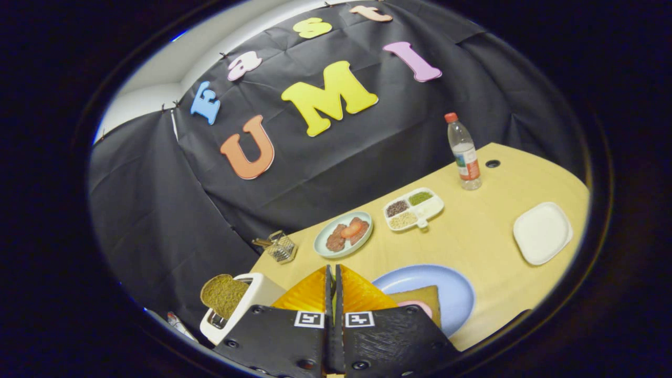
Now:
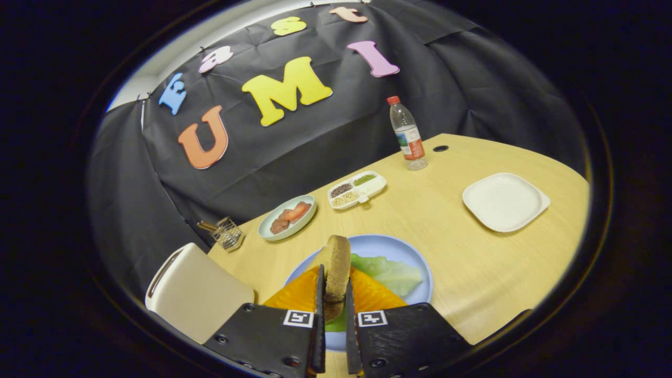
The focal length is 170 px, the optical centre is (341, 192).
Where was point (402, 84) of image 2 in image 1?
[446, 88]
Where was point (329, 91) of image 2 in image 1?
[375, 98]
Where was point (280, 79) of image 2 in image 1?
[321, 86]
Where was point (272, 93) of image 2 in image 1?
[315, 102]
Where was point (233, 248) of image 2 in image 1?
[286, 260]
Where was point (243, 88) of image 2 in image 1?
[283, 96]
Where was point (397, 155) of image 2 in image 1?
[451, 169]
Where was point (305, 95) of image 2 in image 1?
[351, 103]
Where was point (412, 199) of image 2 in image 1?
[467, 225]
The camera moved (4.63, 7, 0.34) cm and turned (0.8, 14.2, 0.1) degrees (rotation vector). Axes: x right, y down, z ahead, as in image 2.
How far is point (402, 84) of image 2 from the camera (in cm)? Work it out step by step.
In image 1: (446, 88)
Lens distortion: too large to triangulate
Estimated depth ≈ 66.2 cm
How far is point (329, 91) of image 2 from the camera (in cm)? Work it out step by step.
In image 1: (375, 98)
Lens distortion: too large to triangulate
Estimated depth ≈ 65.0 cm
